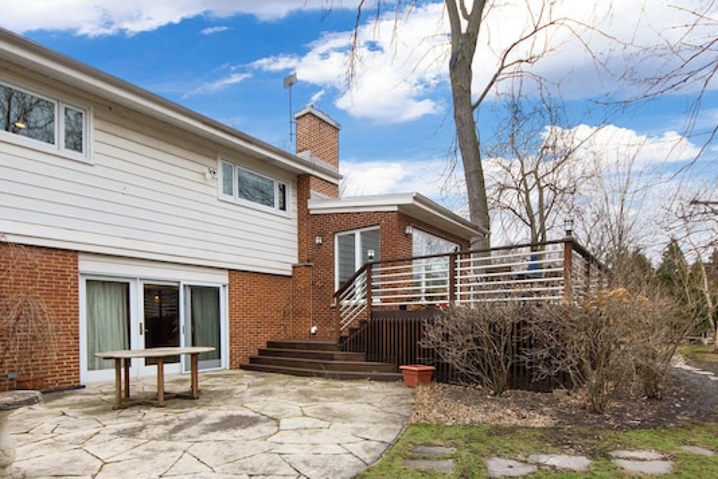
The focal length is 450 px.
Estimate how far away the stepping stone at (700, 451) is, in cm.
407.8
